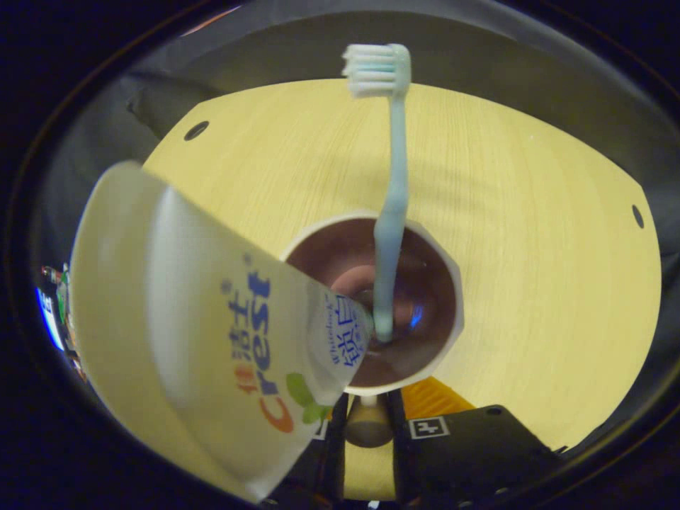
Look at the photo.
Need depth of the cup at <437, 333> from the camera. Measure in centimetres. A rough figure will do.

8 centimetres

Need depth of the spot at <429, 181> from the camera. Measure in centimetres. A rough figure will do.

19 centimetres

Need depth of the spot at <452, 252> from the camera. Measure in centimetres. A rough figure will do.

17 centimetres

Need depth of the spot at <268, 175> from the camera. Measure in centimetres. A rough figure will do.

22 centimetres

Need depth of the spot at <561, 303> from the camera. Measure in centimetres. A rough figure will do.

14 centimetres

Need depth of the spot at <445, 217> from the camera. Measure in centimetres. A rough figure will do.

18 centimetres

